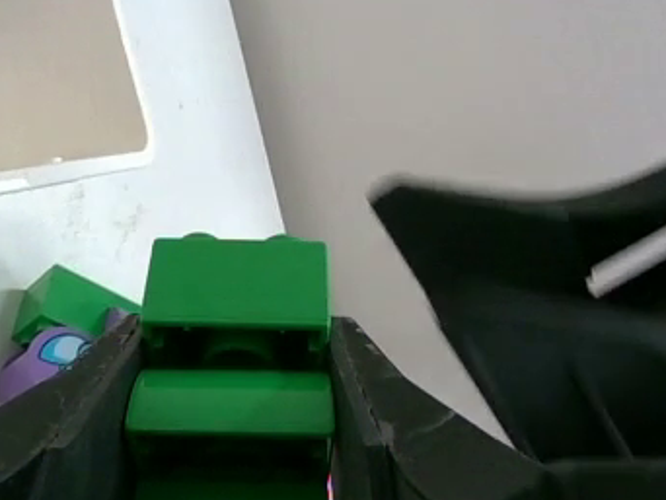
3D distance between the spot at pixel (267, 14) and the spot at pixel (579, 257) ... 596 mm.
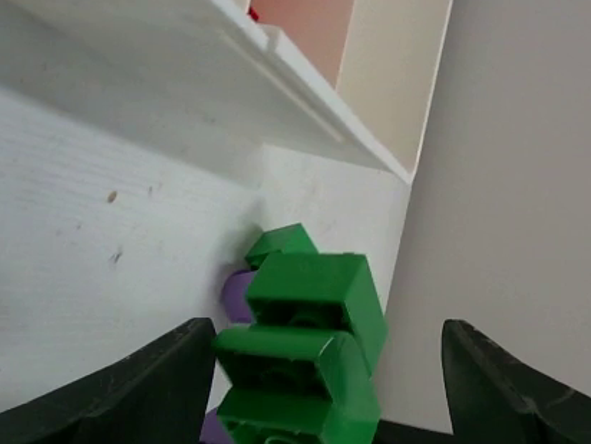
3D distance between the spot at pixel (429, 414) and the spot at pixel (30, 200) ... 672 mm.
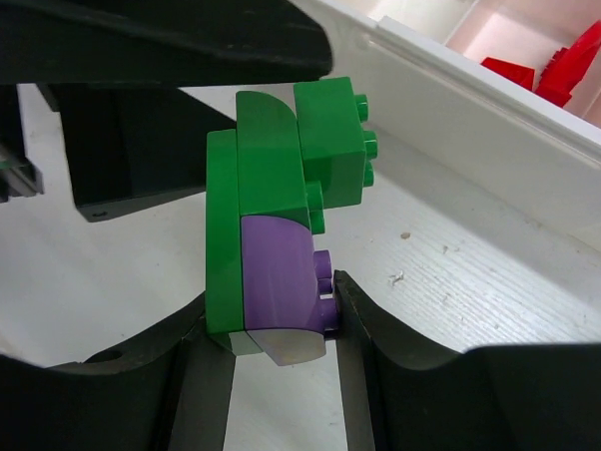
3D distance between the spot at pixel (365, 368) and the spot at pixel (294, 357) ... 59 mm.
